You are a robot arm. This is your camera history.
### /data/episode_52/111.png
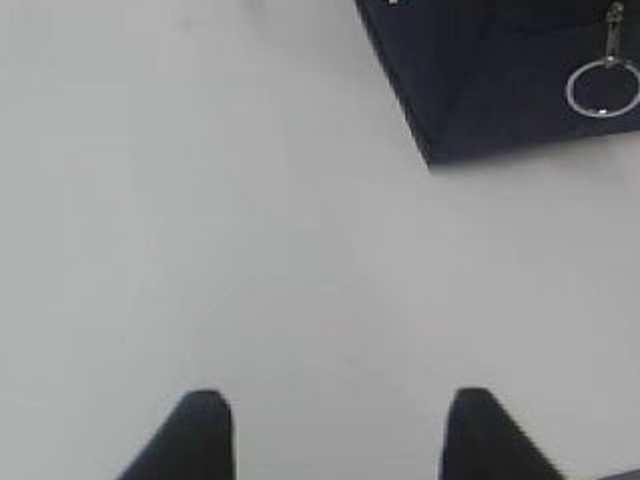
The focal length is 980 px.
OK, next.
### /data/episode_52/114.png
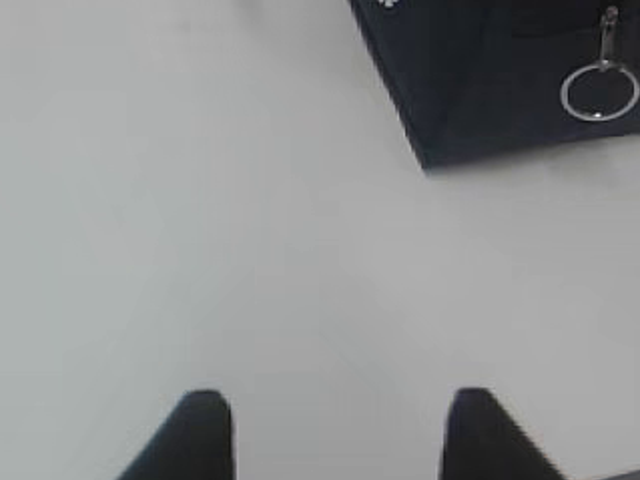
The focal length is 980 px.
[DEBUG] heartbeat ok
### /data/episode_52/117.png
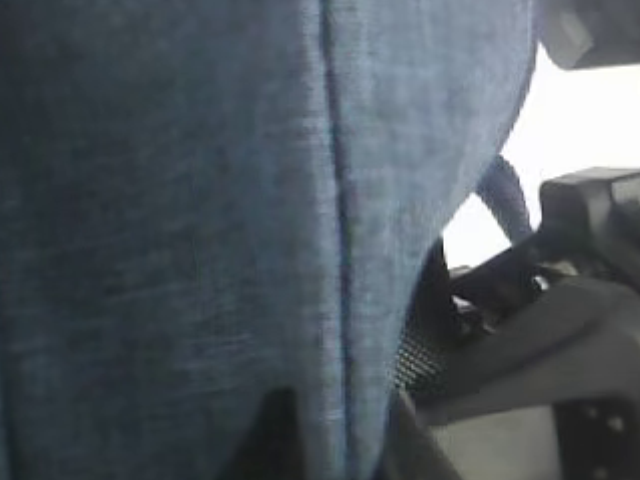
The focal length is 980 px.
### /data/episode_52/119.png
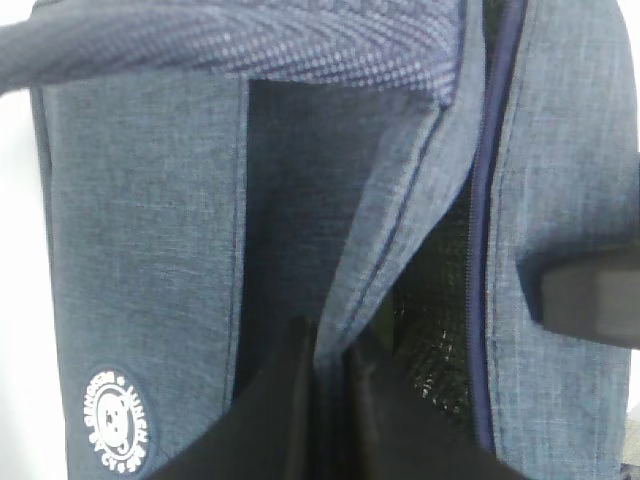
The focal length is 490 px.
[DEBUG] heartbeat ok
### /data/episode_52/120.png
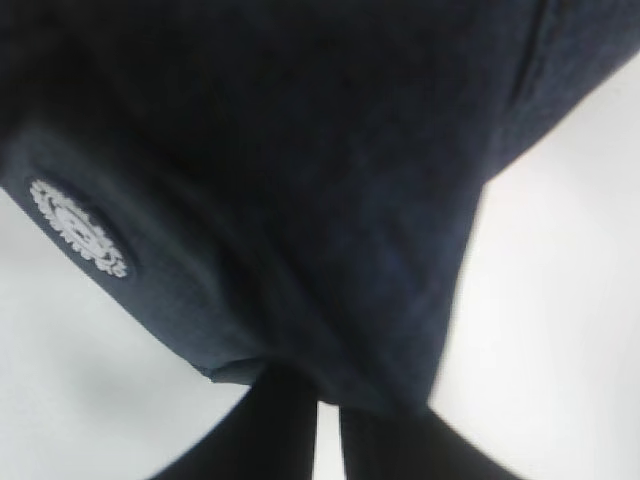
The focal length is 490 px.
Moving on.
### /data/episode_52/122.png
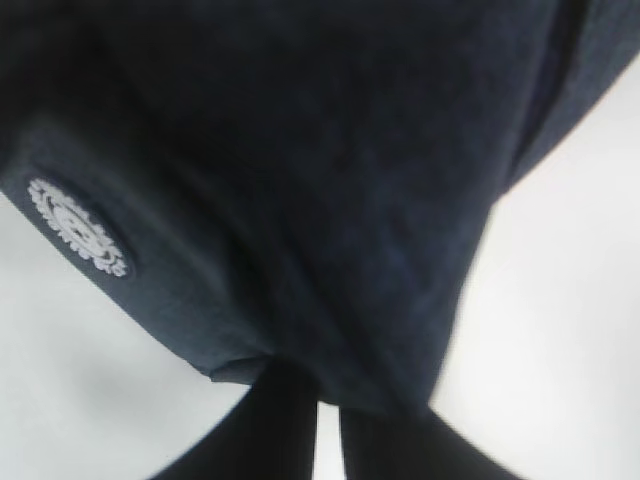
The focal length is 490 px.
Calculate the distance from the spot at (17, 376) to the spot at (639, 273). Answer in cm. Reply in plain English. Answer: The 3D distance between the spot at (17, 376) and the spot at (639, 273) comes to 29.0cm.
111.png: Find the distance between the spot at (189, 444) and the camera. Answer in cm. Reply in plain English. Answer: The spot at (189, 444) appears at a camera distance of 10.4cm.
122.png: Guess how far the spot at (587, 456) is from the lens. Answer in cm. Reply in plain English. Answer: Along the camera's viewing axis, the spot at (587, 456) is 24.1cm out.
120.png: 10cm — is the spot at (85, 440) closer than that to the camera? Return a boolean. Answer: false
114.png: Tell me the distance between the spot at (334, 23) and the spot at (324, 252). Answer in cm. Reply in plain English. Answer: The distance separating the spot at (334, 23) and the spot at (324, 252) is roughly 10.5cm.
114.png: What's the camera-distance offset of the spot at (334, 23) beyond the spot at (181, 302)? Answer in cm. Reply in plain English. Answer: Taking the spot at (181, 302) as the reference, the spot at (334, 23) is farther away by 7.0cm.
